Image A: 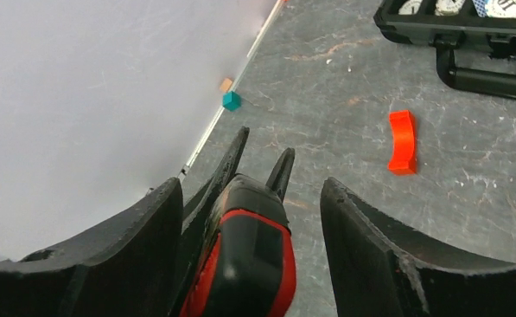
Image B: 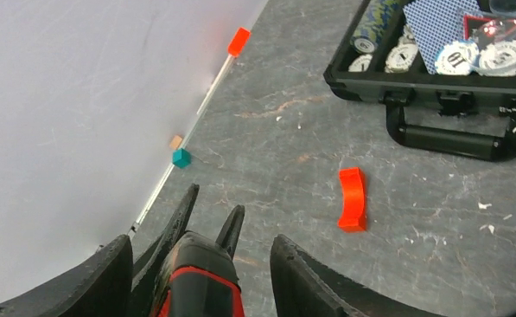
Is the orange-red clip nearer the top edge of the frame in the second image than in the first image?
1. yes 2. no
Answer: 2. no
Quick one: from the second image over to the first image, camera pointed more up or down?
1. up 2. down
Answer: 2. down
